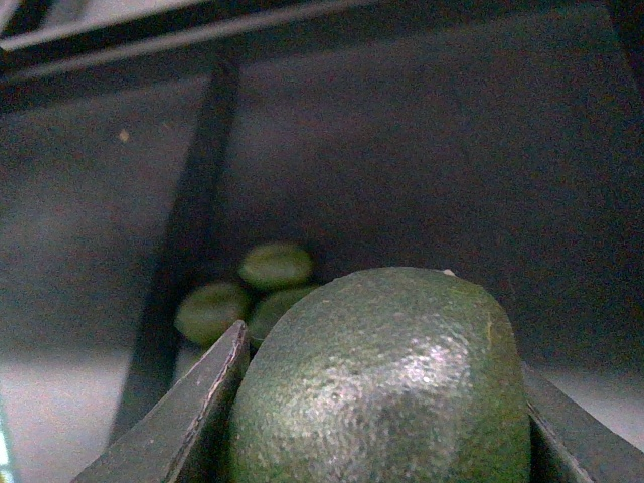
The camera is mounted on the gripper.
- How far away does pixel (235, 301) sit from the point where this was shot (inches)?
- Approximately 16.9 in
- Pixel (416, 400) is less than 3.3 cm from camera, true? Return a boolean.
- False
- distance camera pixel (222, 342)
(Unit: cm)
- Approximately 8.4 cm
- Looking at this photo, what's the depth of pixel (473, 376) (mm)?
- Approximately 63 mm
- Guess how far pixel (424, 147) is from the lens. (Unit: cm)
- Approximately 51.1 cm
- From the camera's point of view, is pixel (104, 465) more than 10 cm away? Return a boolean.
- False
